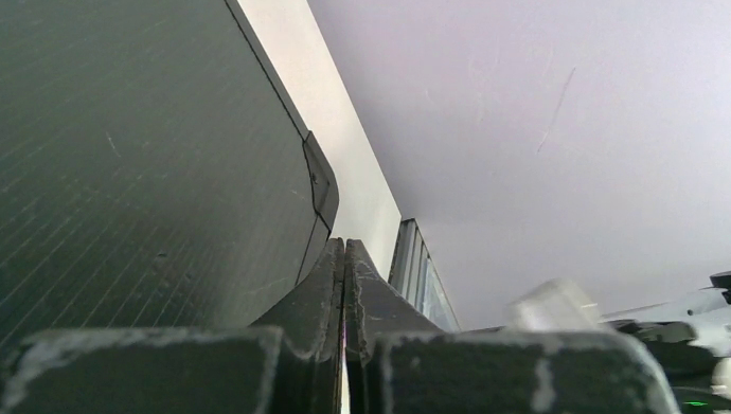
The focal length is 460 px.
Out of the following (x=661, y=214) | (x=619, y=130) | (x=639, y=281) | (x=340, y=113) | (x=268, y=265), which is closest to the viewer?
(x=268, y=265)

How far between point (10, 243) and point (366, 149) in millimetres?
500

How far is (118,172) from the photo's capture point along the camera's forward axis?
232 millimetres

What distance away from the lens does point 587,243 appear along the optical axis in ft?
2.51

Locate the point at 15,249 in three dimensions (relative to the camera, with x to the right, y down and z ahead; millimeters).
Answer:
(-139, 17, 175)

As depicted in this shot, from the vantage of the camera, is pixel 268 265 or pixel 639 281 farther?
pixel 639 281

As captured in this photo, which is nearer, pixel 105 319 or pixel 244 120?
pixel 105 319

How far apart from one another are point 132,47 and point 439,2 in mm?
483

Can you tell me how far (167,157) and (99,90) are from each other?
53mm

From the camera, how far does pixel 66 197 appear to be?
202 mm

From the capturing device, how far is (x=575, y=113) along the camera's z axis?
26.55 inches

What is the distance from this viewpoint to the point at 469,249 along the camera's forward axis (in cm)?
81.0

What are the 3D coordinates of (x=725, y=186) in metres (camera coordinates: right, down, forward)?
(0.533, -0.030, 0.688)

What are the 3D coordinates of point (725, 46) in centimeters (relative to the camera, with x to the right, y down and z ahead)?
(47.0, -21.1, 60.1)

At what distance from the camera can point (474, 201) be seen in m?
0.77

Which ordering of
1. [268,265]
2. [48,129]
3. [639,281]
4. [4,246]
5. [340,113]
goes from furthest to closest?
[639,281] → [340,113] → [268,265] → [48,129] → [4,246]

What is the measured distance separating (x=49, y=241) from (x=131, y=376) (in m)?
0.20

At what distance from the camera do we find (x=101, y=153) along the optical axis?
0.23 meters

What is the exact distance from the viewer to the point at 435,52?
0.67 m

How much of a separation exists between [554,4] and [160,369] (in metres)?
0.70

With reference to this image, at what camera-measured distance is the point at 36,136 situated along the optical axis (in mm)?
196

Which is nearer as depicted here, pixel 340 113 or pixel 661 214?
pixel 340 113

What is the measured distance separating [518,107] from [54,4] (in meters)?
0.60
